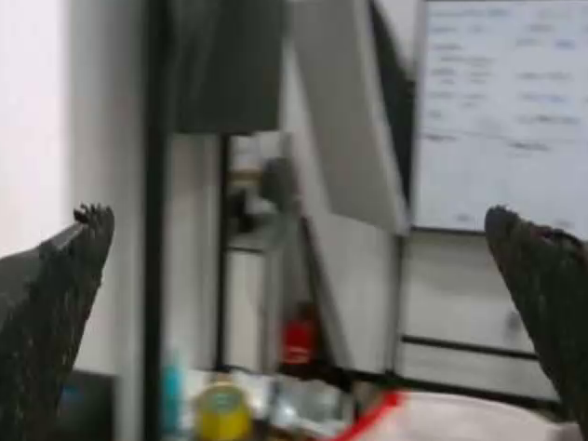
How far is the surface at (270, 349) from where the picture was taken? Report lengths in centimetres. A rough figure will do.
About 225 cm.
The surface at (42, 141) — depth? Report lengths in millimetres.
About 709 mm.
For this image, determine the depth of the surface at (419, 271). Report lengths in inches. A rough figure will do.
About 114 in.
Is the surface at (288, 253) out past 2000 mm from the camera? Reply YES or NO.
YES.
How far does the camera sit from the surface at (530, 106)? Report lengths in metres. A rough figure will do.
About 2.58 m.
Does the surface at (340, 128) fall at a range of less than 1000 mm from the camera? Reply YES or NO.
NO.
